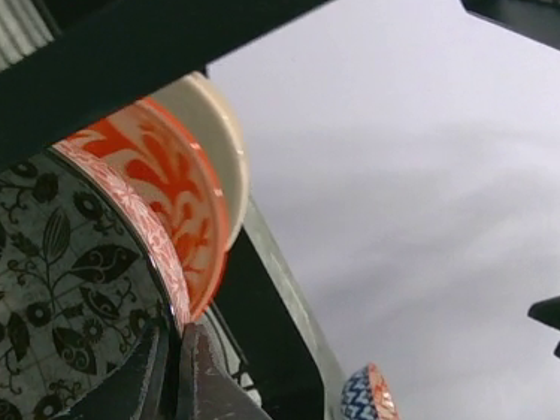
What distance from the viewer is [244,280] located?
393 millimetres

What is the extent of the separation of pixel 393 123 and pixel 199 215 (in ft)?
1.59

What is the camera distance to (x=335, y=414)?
2.134ft

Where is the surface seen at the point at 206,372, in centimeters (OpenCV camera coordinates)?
(-1.3, 3.0, 10.4)

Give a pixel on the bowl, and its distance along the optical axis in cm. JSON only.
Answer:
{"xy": [29, 292], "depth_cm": 17.0}

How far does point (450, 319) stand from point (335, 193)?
22.7 cm

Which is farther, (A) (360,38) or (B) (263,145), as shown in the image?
(B) (263,145)

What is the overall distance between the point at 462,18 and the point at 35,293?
570 mm

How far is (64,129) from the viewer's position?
0.256 feet

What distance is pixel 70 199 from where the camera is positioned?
0.16 m

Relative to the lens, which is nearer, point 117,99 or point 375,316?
point 117,99

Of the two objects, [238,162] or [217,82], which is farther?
[217,82]

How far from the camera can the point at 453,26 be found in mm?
634

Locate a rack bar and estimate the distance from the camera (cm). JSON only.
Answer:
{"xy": [179, 38], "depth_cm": 7.3}

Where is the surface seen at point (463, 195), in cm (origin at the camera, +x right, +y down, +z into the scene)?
(20.6, -1.5, 69.9)

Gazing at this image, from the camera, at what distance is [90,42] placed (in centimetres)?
7.4

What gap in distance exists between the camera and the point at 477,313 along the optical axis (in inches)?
29.88

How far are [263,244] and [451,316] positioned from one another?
0.898ft

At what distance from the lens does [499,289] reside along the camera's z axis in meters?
0.74
